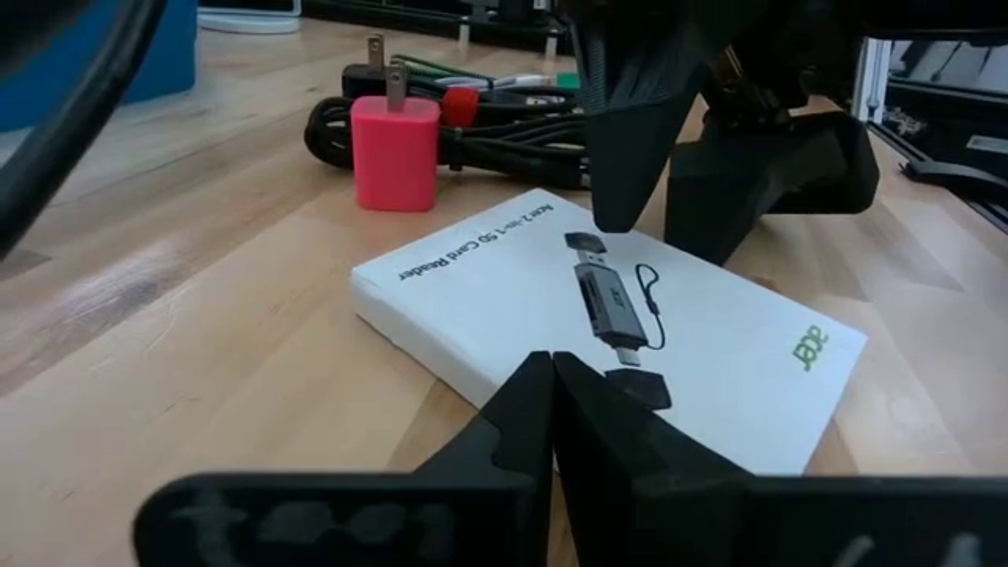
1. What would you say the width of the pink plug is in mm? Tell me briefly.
Looks like 33mm.
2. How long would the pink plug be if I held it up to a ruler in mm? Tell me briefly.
I'd say 59mm.
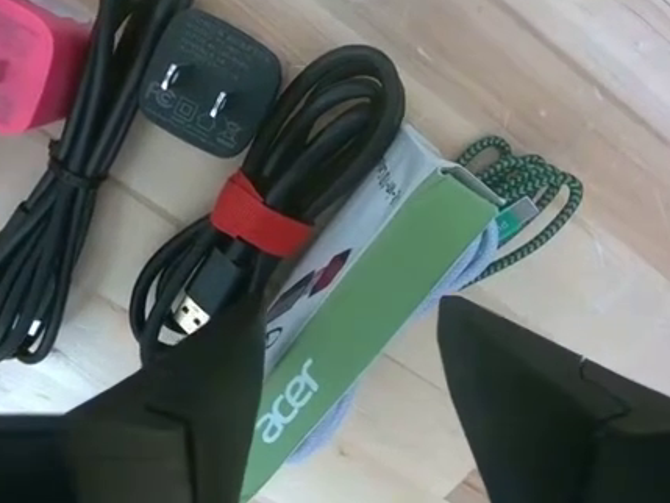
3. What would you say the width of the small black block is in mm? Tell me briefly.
Looks like 33mm.
